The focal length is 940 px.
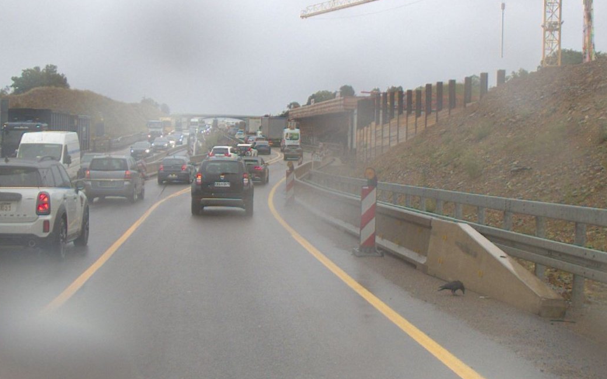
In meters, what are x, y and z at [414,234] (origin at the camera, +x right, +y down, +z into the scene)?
(1.93, 0.75, 16.68)

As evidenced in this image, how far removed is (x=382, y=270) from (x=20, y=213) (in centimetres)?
644

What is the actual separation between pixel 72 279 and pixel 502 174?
1737 centimetres

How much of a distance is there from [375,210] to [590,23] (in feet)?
226

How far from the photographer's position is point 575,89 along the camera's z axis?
108 feet

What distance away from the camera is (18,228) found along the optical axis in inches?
533

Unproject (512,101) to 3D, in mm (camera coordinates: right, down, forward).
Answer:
(8361, -3380, 38459)

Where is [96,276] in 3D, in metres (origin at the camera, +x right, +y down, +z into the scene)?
(-2.93, 1.18, 13.17)

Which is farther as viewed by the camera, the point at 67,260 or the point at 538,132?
the point at 538,132

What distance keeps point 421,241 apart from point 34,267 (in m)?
6.74

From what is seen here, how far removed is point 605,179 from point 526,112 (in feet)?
39.9

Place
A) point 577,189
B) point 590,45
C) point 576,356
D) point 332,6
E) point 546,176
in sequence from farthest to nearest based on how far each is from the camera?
1. point 590,45
2. point 546,176
3. point 577,189
4. point 332,6
5. point 576,356

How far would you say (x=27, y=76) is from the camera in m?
13.8

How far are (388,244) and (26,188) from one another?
6.41 meters

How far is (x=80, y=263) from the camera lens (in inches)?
553

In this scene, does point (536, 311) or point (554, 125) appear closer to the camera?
point (536, 311)

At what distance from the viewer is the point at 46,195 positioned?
1373cm

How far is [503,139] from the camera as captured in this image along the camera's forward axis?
3318 centimetres

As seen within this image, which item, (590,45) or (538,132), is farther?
(590,45)

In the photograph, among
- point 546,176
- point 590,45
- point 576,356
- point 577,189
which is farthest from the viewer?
point 590,45

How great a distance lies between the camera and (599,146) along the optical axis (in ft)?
82.7

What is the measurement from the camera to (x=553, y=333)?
30.4ft

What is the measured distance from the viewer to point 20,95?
535 inches
